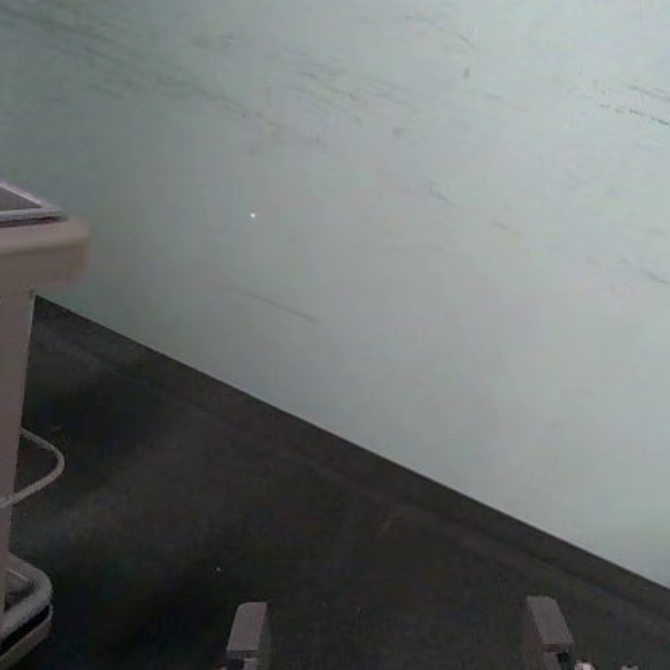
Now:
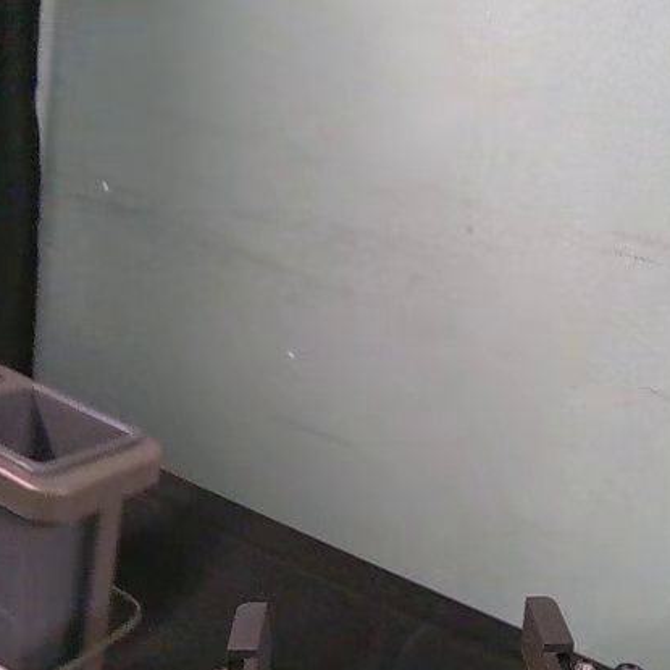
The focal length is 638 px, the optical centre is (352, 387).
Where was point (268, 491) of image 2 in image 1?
[221, 368]
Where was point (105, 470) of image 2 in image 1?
[2, 239]
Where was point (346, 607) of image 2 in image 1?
[315, 482]
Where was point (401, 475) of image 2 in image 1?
[368, 355]
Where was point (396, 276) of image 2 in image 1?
[377, 127]
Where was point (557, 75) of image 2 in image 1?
out of view
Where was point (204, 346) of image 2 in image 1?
[152, 201]
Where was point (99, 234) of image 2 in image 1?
[25, 57]
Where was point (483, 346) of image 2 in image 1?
[470, 214]
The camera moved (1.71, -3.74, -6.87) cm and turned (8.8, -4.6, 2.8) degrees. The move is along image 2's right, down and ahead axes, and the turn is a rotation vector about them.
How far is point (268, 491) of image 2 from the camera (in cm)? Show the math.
In image 1: (221, 368)
Lens distortion: small
With the camera's turn undone = (221, 368) rotated by (-8.8, 4.6, -2.8) degrees = (275, 471)
Shift in y = 471 - 491 = -20 px
Pixels from centre = 471 - 387 = 84 px
Depth = (focal length * move down - pixels from centre * move ahead) / shift = (638 * (-3.74) - 84 * (-6.87)) / (-20) = (-2386.12 - (-577.08)) / (-20) = -1809.04 / (-20) = 90.5 cm
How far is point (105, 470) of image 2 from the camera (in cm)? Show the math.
In image 1: (2, 239)
Lens distortion: small
With the camera's turn undone = (2, 239) rotated by (-8.8, 4.6, -2.8) degrees = (68, 358)
Shift in y = 358 - 470 = -112 px
Pixels from centre = 358 - 387 = -29 px
Depth = (focal length * move down - pixels from centre * move ahead) / shift = (638 * (-3.74) - (-29) * (-6.87)) / (-112) = (-2386.12 - 199.23) / (-112) = -2585.35 / (-112) = 23.1 cm
